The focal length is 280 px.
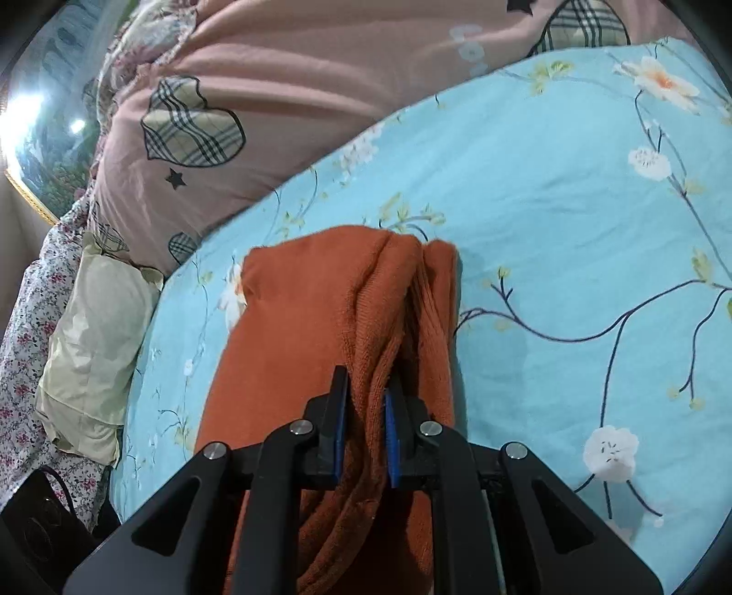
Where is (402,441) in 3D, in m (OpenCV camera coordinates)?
(0.011, 0.039, 0.072)

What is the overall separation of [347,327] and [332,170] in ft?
0.866

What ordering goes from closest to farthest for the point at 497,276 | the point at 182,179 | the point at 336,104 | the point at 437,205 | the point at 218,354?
the point at 497,276
the point at 437,205
the point at 336,104
the point at 218,354
the point at 182,179

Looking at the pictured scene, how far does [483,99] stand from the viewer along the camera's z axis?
0.672 ft

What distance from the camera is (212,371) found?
0.324m

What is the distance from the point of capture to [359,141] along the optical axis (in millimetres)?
300

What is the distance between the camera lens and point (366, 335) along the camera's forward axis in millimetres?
114

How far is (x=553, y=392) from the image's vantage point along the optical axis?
104mm

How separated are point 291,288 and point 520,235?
16.3cm

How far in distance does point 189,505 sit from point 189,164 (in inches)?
18.44

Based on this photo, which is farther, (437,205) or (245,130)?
(245,130)

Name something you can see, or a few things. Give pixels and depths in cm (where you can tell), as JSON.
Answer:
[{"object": "pale yellow pillow", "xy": [91, 357]}, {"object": "light blue floral bedsheet", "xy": [549, 219], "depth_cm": 13.5}]

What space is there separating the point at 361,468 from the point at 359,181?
0.877ft

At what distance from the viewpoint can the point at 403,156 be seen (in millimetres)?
247

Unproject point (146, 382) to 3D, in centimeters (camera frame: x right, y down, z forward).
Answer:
(-49.1, 18.1, 48.3)

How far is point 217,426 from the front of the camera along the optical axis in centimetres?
19.1

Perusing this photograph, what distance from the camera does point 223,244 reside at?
44.1 cm
